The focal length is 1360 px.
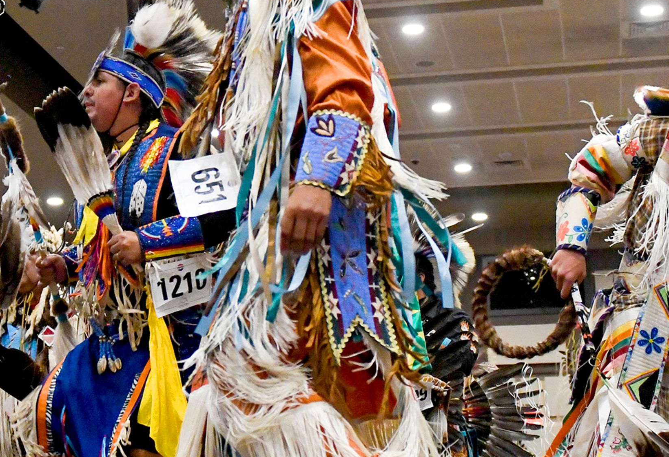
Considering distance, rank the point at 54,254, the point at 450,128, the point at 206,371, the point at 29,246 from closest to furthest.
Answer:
1. the point at 206,371
2. the point at 54,254
3. the point at 29,246
4. the point at 450,128

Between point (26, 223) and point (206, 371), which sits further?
point (26, 223)

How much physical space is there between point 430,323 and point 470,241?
551 inches

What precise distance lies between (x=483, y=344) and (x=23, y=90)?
26.0 ft

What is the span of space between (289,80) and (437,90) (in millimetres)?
10290

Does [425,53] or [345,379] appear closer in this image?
[345,379]

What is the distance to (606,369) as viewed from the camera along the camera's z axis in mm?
3852

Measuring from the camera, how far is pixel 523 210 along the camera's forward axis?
1774cm

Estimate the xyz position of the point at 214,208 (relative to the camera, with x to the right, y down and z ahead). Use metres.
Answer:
(-0.25, -0.04, 2.86)

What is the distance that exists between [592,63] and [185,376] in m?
9.31

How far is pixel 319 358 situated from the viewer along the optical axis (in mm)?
2497

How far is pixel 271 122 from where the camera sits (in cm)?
259

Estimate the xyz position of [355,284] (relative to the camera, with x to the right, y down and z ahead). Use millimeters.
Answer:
(38, 101, 2513)

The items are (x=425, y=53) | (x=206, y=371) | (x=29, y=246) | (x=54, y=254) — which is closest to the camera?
(x=206, y=371)

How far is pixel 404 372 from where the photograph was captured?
2536 mm

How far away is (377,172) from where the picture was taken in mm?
2521

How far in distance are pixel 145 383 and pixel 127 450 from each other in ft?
0.56

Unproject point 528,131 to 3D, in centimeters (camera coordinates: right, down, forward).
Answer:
(202, -101, 1424)

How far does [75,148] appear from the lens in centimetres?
416

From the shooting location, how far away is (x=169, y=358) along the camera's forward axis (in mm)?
3424

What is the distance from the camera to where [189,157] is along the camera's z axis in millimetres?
3036

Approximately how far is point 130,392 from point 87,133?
3.26ft

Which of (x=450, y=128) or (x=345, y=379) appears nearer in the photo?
(x=345, y=379)
